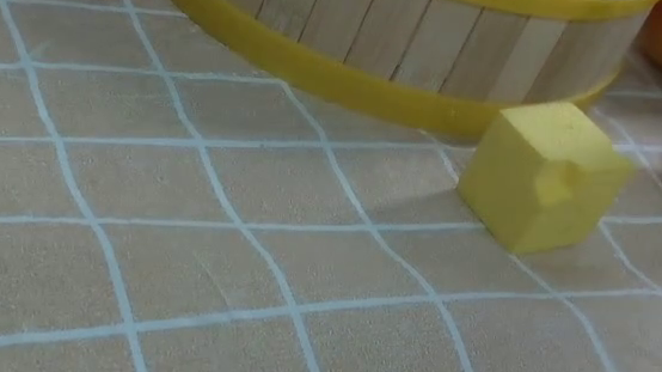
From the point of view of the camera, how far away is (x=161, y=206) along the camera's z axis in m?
0.315

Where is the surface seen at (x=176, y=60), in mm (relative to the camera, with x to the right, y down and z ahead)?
(-54, -44, 377)

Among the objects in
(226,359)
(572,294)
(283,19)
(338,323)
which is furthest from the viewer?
(283,19)

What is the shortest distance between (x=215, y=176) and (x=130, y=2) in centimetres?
9.3

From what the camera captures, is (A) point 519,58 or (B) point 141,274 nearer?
(B) point 141,274

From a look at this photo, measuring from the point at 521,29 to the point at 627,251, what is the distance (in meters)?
0.085

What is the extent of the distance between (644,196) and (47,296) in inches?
9.50

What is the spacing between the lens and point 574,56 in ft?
1.316

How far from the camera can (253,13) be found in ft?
1.270

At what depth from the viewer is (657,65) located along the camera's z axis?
1.660 feet

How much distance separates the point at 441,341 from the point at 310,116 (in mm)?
102

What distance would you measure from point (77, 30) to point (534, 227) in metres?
0.165

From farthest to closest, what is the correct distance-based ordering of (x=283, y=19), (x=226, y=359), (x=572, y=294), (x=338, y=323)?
1. (x=283, y=19)
2. (x=572, y=294)
3. (x=338, y=323)
4. (x=226, y=359)

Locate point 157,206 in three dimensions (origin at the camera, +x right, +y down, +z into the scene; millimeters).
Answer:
(-51, 6, 314)

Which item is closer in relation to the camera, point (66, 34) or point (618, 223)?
point (66, 34)

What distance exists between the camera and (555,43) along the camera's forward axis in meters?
0.391

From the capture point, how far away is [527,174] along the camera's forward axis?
34.9 cm

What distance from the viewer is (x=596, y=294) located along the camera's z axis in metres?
0.362

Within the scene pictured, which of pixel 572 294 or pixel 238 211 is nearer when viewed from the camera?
pixel 238 211

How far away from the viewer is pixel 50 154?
0.313 m

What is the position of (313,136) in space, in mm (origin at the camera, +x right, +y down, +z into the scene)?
(-6, -17, 372)

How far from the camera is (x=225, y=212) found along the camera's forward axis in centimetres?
32.4

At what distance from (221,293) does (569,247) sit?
13.5 centimetres
